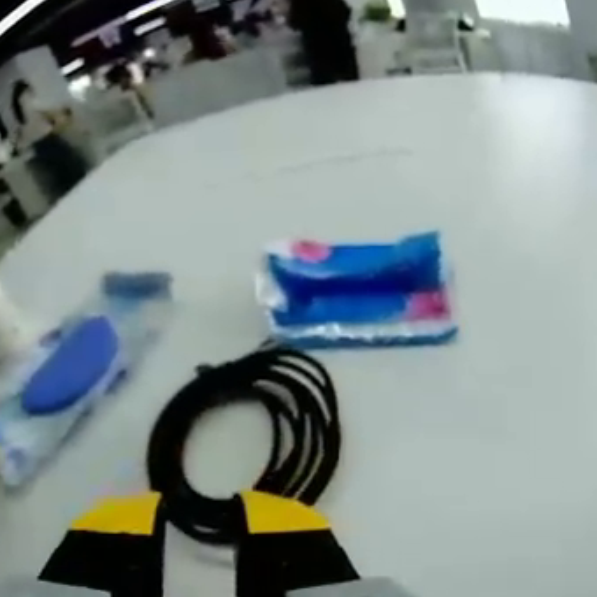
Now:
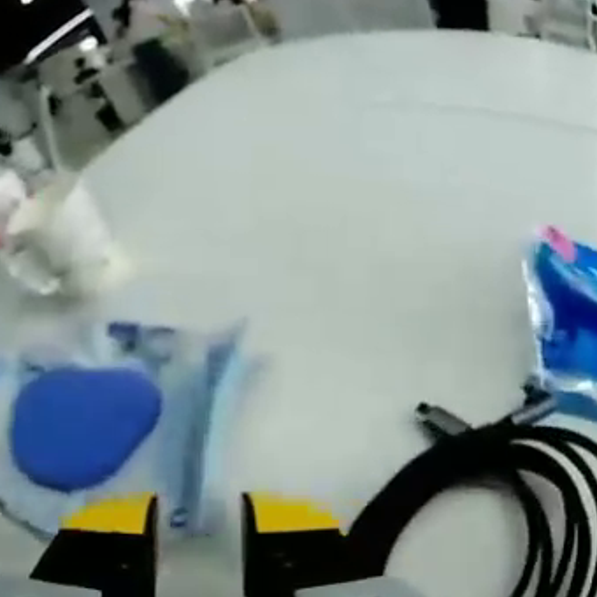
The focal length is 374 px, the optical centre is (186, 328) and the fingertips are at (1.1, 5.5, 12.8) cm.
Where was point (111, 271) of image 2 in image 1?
[20, 336]
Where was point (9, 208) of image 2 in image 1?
out of view
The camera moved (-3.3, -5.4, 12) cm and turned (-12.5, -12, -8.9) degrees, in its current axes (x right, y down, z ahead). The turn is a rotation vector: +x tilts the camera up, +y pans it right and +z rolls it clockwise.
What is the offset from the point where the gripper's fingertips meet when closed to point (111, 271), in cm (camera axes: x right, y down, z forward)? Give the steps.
In image 1: (20, 336)
Lens distortion: small
Without the rotation = (20, 336) rotated by (12.5, 12, 8.9) degrees = (111, 237)
Parallax in y = 237 - 271 = -34 px
Pixels from centre = 237 - 328 = -91 px
Depth = (focal length * move down - pixels from centre * move ahead) / parallax = (374 * (-5.4) - (-91) * 12) / (-34) = (-2019.6 - (-1092)) / (-34) = -927.6 / (-34) = 27.3 cm
Right of the camera ~ -5.6 cm
Down from the camera ~ -4.3 cm
From the fingertips = (right, down, depth) - fingertips = (-5.6, -4.3, 27.3) - (1.1, 5.5, 12.8) = (-6.7, -9.8, 14.5) cm
Would closing now pinch that exact spot? no
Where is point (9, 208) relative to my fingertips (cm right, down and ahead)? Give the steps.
In image 1: out of view, so can't triangulate
Depth by eye ~ 26.5 cm
Right of the camera ~ -14.2 cm
Down from the camera ~ -9.7 cm
From the fingertips = (right, down, depth) - fingertips = (-14.2, -9.7, 26.5) - (1.1, 5.5, 12.8) = (-15.3, -15.2, 13.7) cm
Would closing now pinch that exact spot? no
